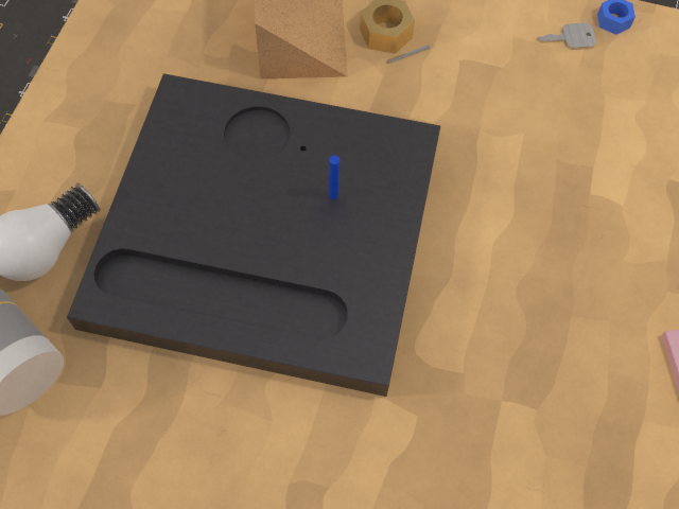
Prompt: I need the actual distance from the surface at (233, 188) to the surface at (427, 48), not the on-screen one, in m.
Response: 0.21

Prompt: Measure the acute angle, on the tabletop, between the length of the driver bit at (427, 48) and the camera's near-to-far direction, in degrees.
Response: 63

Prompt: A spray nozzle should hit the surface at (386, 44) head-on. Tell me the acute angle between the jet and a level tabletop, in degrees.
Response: 0

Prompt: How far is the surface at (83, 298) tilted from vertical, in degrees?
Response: 90

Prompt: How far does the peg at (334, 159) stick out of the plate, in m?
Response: 0.05

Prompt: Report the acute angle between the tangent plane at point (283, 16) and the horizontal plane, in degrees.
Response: 43

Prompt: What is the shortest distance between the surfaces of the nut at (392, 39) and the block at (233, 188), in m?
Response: 0.08

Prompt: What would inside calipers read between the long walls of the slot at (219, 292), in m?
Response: 0.04

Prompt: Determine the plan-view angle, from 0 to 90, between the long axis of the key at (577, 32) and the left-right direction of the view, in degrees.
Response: 5

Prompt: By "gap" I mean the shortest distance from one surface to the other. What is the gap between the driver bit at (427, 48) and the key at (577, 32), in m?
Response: 0.09

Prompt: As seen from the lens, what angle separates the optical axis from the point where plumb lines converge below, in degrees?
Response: 27

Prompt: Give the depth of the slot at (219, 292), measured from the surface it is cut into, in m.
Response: 0.01

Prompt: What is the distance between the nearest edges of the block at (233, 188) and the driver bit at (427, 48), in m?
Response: 0.07

